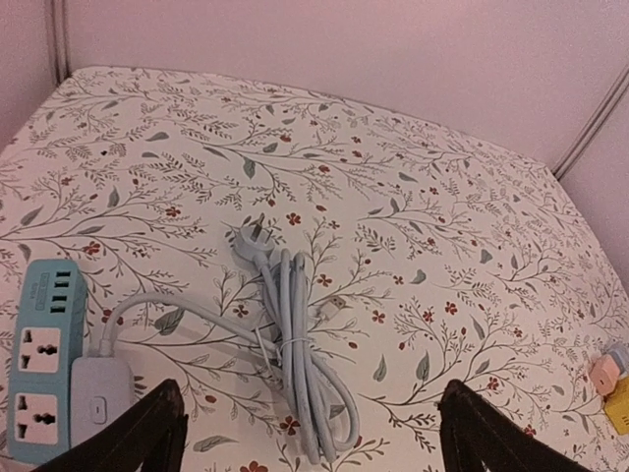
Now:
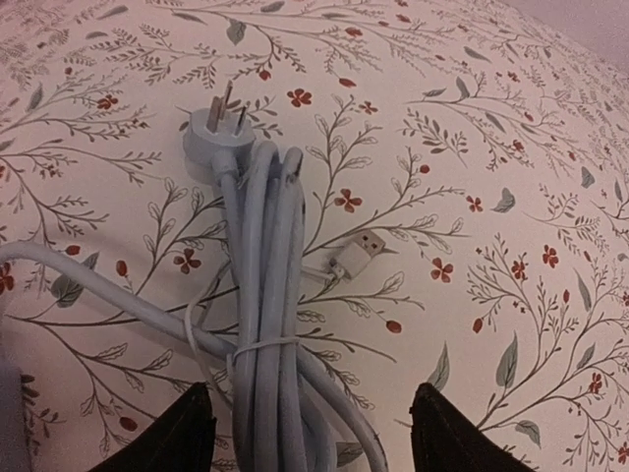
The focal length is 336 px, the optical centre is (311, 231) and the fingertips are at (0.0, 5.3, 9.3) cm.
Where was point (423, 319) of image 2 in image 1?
[369, 342]
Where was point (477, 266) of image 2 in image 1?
[400, 314]
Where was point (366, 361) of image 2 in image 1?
[339, 362]
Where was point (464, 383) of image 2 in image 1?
[396, 376]
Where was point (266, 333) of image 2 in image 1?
[297, 335]
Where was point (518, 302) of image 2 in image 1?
[427, 334]
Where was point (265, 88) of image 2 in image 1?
[273, 211]
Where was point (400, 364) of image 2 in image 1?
[358, 364]
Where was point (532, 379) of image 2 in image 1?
[441, 377]
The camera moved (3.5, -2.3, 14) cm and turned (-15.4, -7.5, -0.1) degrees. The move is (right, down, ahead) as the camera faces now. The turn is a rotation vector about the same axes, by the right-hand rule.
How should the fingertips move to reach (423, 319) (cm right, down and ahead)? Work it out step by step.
In image 1: (369, 342)
Lens distortion: small
Without the rotation = (369, 342) rotated by (15.4, 7.5, 0.1) degrees = (412, 250)
Disparity in y = 250 - 319 = -69 px
Pixels from centre = 250 - 231 = 19 px
Depth = (focal length * move down - pixels from centre * move ahead) / disparity = (336 * (-2.3) - 19 * 14) / (-69) = (-772.8 - 266) / (-69) = -1038.8 / (-69) = 15.1 cm
Right of the camera: about 5.3 cm
Down from the camera: about 4.2 cm
From the fingertips = (right, down, depth) - fingertips = (5.3, 4.2, 15.1) - (0.0, 5.3, 9.3) = (5.3, -1.1, 5.8) cm
Would the fingertips close on that exact spot? no
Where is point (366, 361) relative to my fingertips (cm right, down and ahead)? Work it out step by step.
In image 1: (339, 362)
Lens distortion: small
Without the rotation = (339, 362) rotated by (15.4, 7.5, 0.1) degrees = (381, 267)
Disparity in y = 267 - 361 = -94 px
Pixels from centre = 267 - 231 = 36 px
Depth = (focal length * move down - pixels from centre * move ahead) / disparity = (336 * (-2.3) - 36 * 14) / (-94) = (-772.8 - 504) / (-94) = -1276.8 / (-94) = 13.6 cm
Right of the camera: about 2.4 cm
Down from the camera: about 5.6 cm
From the fingertips = (right, down, depth) - fingertips = (2.4, 5.6, 13.6) - (0.0, 5.3, 9.3) = (2.4, 0.3, 4.3) cm
Would the fingertips close on that exact spot? no
